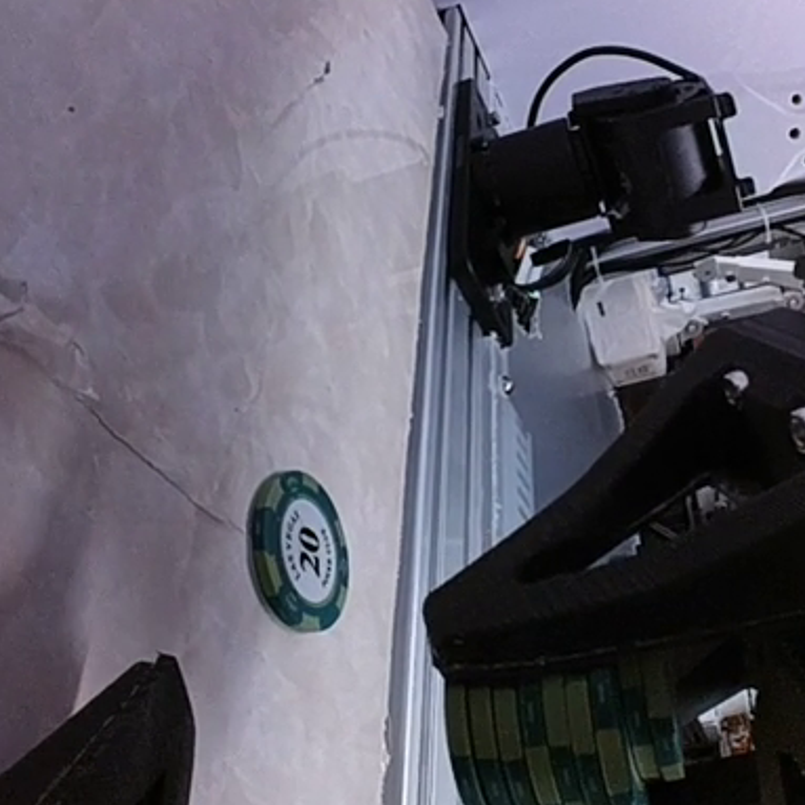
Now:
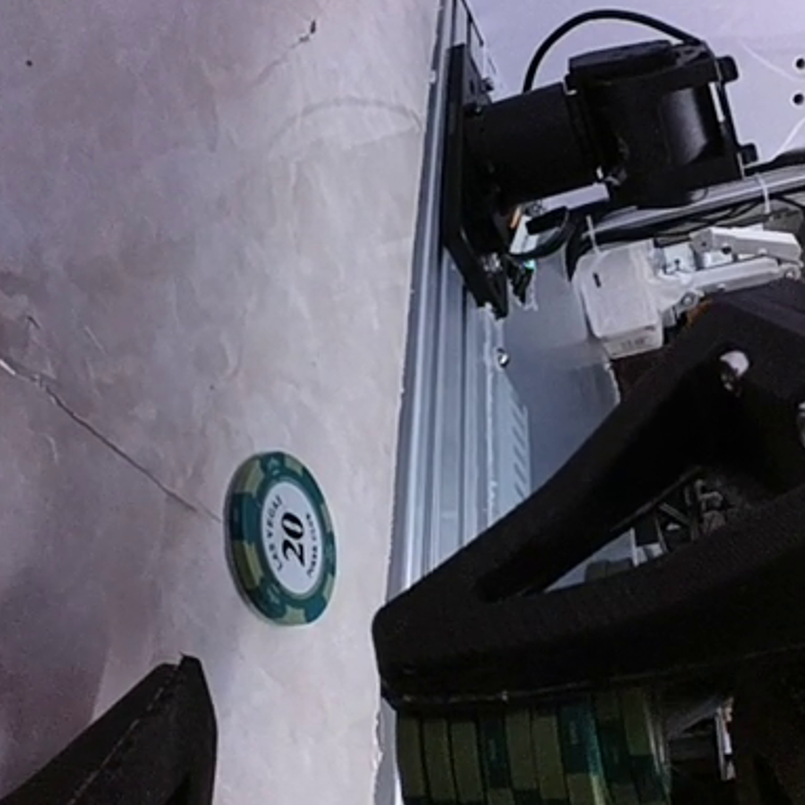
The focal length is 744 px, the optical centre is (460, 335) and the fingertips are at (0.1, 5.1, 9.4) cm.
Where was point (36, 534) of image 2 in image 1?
[79, 541]
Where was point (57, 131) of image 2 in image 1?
[98, 171]
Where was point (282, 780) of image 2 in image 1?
[298, 776]
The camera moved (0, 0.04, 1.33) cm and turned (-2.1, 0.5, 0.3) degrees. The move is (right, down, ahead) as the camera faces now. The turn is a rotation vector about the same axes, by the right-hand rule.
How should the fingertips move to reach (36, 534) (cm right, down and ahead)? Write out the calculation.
Match in image 1: (79, 541)
Lens distortion: too large to triangulate
Depth ≈ 9.8 cm
Right of the camera ≈ -6.4 cm
Down from the camera ≈ 3.0 cm
From the fingertips = (right, down, depth) − fingertips = (-6.4, 3.0, 9.8) − (0.1, 5.1, 9.4) = (-6.5, -2.1, 0.4) cm
Is that point where the fingertips would close? no
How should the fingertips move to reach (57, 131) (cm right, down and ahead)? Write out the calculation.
Match in image 1: (98, 171)
Lens distortion: too large to triangulate
Depth ≈ 12.0 cm
Right of the camera ≈ -7.4 cm
Down from the camera ≈ -3.8 cm
From the fingertips = (right, down, depth) − fingertips = (-7.4, -3.8, 12.0) − (0.1, 5.1, 9.4) = (-7.5, -8.9, 2.6) cm
Is that point where the fingertips would close? no
